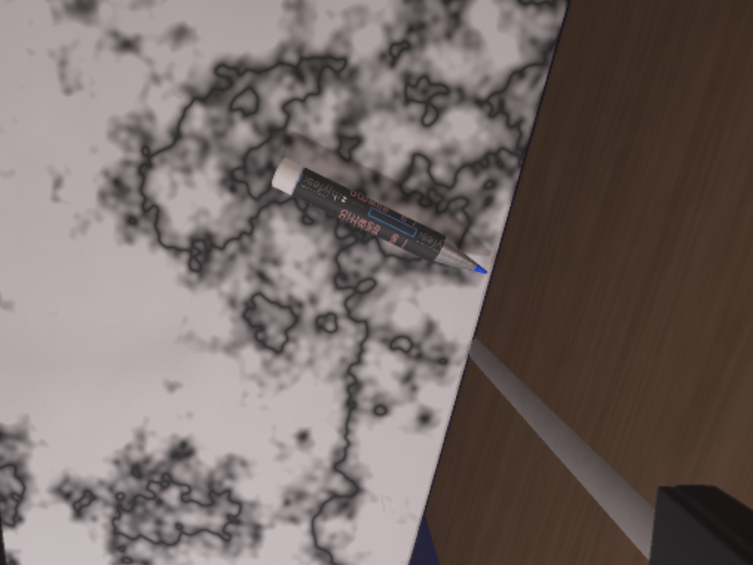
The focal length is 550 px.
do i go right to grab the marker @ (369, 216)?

Yes

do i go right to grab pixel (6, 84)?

No

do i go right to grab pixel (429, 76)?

Yes

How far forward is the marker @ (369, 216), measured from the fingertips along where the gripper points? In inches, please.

7.2 inches

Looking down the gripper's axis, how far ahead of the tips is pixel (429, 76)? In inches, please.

7.8 inches

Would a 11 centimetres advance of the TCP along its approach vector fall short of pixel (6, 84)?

Yes

